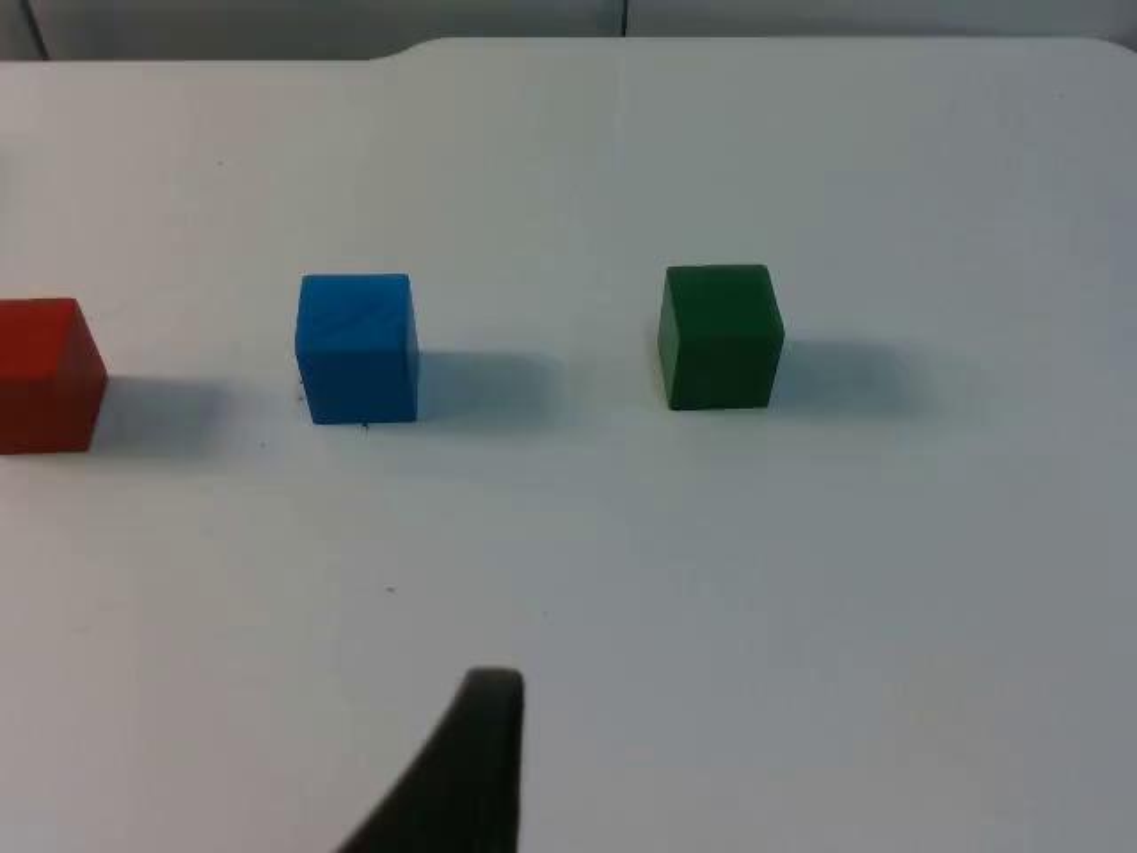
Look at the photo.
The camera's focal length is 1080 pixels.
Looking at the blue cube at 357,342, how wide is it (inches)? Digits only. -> 2
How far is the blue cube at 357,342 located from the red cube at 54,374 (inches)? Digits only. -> 5
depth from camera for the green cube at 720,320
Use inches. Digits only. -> 19
